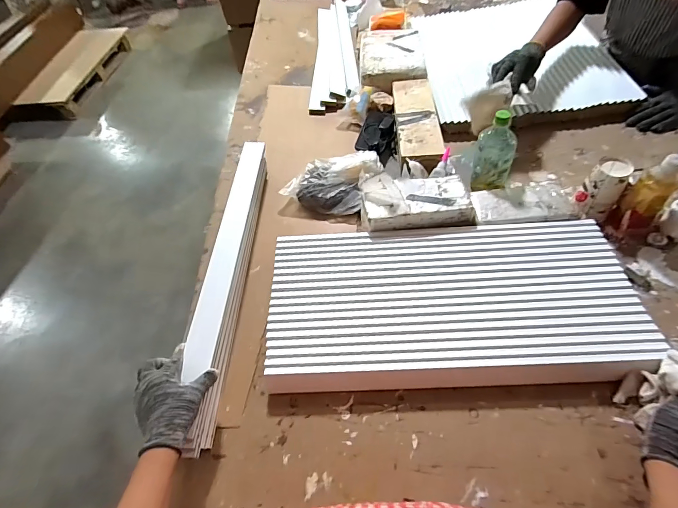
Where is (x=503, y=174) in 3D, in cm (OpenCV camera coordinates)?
(38.5, -18.7, 82.1)

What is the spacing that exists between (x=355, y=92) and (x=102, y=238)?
1.651 metres

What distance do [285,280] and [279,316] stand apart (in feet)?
0.242

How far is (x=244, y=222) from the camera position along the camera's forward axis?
0.766 metres

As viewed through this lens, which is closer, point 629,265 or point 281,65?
point 629,265

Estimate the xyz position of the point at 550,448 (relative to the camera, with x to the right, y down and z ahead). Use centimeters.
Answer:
(32.3, 29.6, 55.0)

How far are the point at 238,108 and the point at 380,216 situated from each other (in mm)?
728

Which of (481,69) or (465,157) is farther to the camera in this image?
(481,69)

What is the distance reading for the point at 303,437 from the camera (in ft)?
1.950

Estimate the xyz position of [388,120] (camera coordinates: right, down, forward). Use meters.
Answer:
(0.142, -0.384, 1.013)

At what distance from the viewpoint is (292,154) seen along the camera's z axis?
3.348ft

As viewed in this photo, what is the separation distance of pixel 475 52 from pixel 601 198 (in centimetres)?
65.4

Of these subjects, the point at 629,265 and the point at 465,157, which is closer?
the point at 629,265

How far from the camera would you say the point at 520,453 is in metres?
0.550

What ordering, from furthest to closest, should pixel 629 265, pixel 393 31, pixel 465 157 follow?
pixel 393 31 → pixel 465 157 → pixel 629 265

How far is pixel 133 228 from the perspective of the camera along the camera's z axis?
2.044 metres

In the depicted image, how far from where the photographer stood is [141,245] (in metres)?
2.066

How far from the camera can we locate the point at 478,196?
0.790 metres

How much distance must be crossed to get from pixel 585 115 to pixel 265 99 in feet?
3.152

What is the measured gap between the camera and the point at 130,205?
218.6 cm

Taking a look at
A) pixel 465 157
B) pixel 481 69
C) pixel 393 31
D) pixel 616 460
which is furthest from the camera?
pixel 393 31

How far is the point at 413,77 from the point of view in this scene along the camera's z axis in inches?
42.80

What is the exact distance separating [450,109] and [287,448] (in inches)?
37.07
